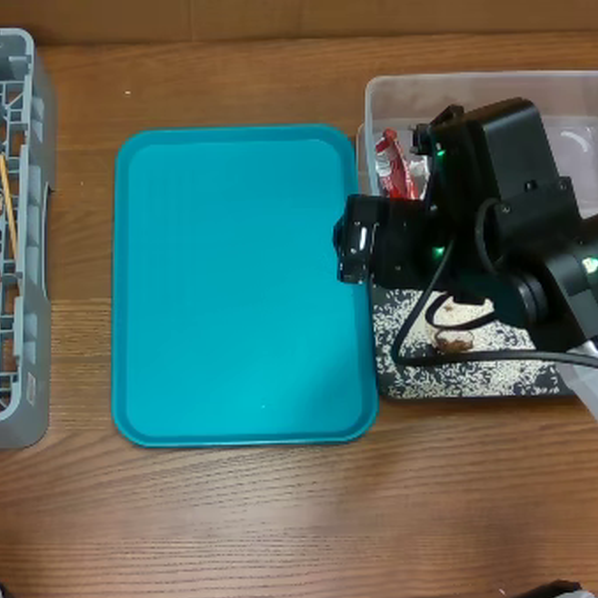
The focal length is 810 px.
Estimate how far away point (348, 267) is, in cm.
61.6
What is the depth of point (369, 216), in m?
0.607
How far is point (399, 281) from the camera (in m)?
0.598
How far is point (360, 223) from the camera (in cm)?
60.6
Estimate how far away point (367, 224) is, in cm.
60.7
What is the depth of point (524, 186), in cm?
47.2
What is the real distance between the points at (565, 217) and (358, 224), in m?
0.160
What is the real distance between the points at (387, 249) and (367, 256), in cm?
2.2
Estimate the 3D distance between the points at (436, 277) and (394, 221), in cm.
5.2
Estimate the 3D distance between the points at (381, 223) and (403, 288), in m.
0.051
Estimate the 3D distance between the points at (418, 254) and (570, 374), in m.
0.168
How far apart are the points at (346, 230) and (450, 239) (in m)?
0.085
